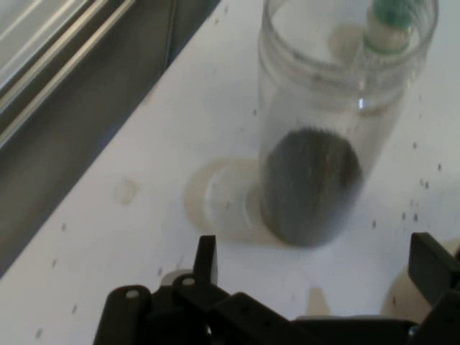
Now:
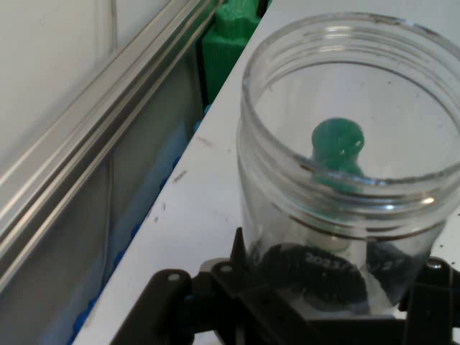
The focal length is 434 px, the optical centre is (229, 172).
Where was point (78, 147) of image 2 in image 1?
out of view
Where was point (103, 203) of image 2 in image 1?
[167, 20]
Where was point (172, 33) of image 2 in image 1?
out of view
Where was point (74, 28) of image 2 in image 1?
out of view
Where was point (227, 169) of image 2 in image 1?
out of view
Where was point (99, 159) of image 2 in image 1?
out of view
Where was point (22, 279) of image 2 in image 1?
[89, 75]
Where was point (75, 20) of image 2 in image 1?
out of view
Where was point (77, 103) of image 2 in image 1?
out of view
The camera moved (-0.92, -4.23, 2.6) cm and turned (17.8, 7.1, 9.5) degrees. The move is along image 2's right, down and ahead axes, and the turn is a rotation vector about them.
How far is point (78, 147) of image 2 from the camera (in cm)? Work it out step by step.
In image 1: out of view, so can't triangulate
Depth by eye ≈ 48.3 cm
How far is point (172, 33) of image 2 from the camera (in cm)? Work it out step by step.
In image 1: out of view, so can't triangulate
Depth by eye ≈ 64.8 cm
